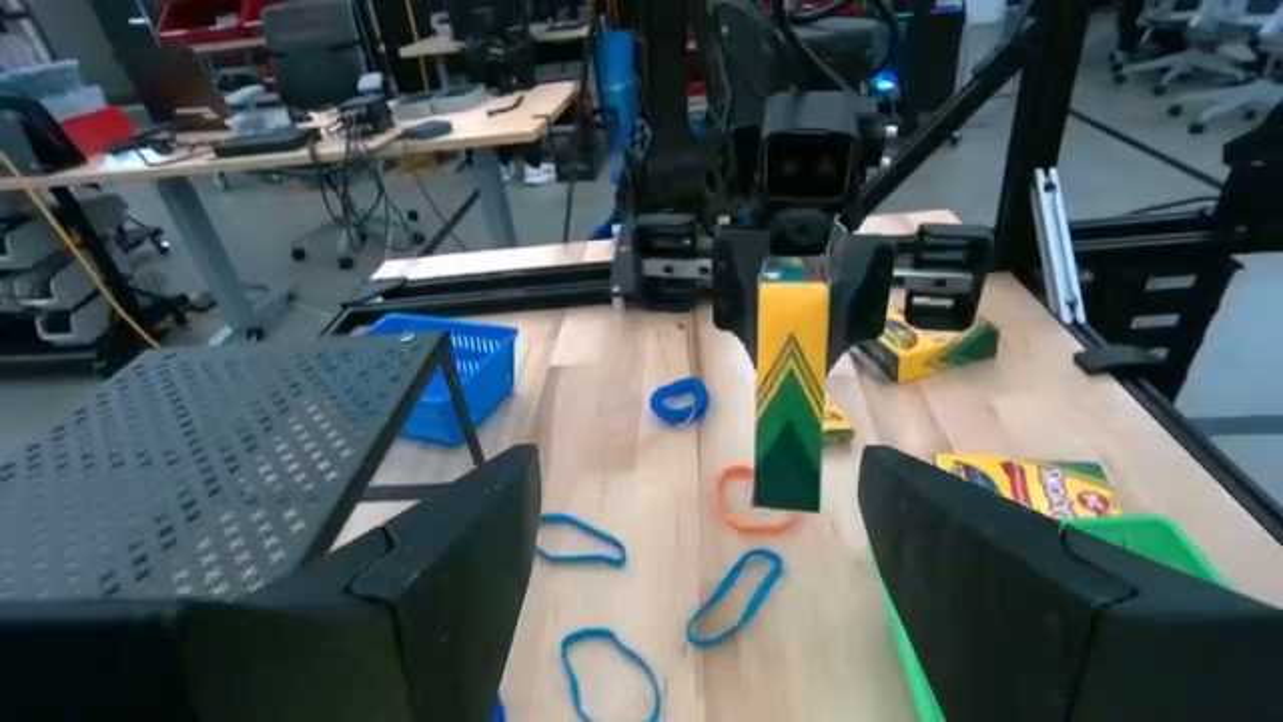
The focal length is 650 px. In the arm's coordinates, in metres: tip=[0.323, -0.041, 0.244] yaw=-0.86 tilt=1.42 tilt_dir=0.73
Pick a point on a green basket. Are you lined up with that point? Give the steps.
Green basket: pixel (1147, 534)
Going straight down, the gripper lands: below the image
Gap right in the image ~ 0.221 m
Gap up in the image ~ 0.160 m
Image right, in the arm's axes = (cos(yaw), sin(yaw)) = (cos(-0.86), sin(-0.86)) = (0.652, -0.758)
Image up, in the arm's axes = (-sin(yaw), cos(yaw)) = (0.758, 0.652)
Move = gap right * image right + gap up * image up = 0.221 * (0.652, -0.758) + 0.160 * (0.758, 0.652) = (0.265, -0.063) m
Goal = tip + move = (0.323, -0.041) + (0.265, -0.063) = (0.588, -0.104) m
Length of the move = sqrt(0.265**2 + (-0.063)**2) = 0.272 m
Lined up (within 0.02 m)? 0.272 >= 0.02, so no
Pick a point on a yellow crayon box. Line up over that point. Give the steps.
Yellow crayon box: pixel (1063, 490)
Going straight down, the gripper lands: below the image
Gap right in the image ~ 0.215 m
Gap up in the image ~ 0.219 m
Image right, in the arm's axes = (cos(yaw), sin(yaw)) = (cos(-0.86), sin(-0.86)) = (0.652, -0.758)
Image up, in the arm's axes = (-sin(yaw), cos(yaw)) = (0.758, 0.652)
Move = gap right * image right + gap up * image up = 0.215 * (0.652, -0.758) + 0.219 * (0.758, 0.652) = (0.306, -0.020) m
Goal = tip + move = (0.323, -0.041) + (0.306, -0.020) = (0.629, -0.061) m
Length of the move = sqrt(0.306**2 + (-0.020)**2) = 0.307 m
Lined up before the move (within 0.02 m)? 0.307 >= 0.02, so no
